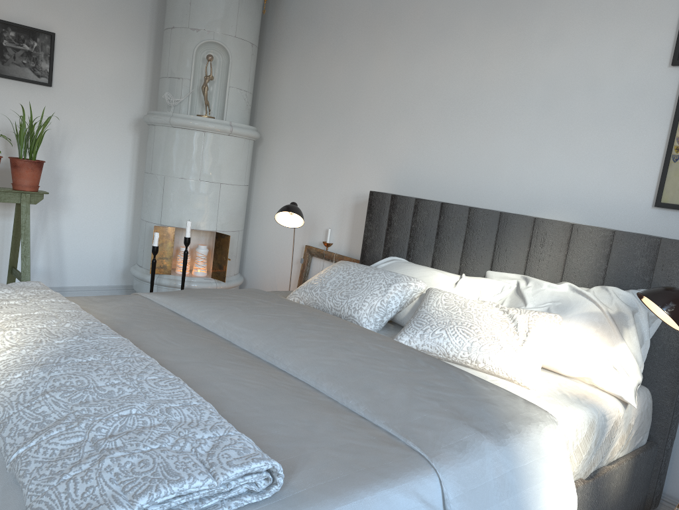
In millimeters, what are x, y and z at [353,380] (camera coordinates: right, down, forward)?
(36, 301, 1551)

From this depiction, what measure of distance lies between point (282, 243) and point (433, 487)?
2.97m

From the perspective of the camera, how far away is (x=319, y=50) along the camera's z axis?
12.4 feet

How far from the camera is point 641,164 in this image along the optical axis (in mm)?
2320

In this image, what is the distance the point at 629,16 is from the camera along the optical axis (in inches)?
92.7

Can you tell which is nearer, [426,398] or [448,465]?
[448,465]

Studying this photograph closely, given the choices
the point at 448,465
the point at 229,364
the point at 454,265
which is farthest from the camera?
the point at 454,265

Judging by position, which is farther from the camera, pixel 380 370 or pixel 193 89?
pixel 193 89

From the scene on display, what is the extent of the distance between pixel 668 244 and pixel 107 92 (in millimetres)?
3521

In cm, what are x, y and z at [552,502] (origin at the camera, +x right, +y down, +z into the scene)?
(51, 57, 141)

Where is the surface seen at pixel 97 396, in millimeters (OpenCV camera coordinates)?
(-493, 267, 1199)

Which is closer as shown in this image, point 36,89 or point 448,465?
point 448,465

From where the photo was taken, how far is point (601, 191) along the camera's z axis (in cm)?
244

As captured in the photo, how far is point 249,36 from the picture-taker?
3.84 metres

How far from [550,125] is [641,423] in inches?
51.3

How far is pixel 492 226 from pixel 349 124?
1.31 metres

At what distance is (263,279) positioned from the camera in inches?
167

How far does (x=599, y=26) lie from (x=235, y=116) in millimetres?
2270

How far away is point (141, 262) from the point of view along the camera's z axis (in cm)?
396

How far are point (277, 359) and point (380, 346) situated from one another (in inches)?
13.0

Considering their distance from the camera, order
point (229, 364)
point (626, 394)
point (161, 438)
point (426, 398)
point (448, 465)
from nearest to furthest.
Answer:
point (161, 438)
point (448, 465)
point (426, 398)
point (229, 364)
point (626, 394)

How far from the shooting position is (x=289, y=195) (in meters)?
4.01

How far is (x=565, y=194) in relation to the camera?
8.37 feet
